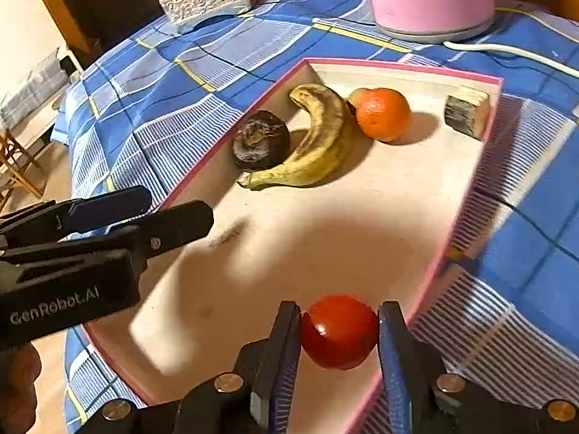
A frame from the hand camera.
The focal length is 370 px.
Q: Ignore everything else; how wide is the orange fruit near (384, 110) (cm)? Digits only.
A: 3.7
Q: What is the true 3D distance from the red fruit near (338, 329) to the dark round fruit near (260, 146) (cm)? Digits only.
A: 18.8
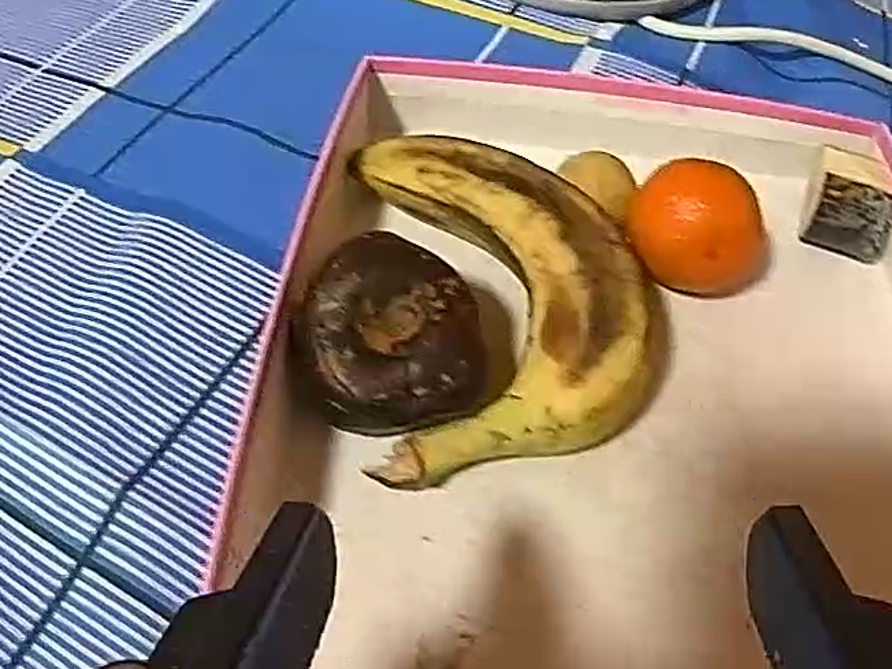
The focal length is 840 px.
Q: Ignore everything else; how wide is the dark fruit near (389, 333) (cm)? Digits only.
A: 4.6
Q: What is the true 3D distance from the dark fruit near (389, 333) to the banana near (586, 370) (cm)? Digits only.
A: 4.8
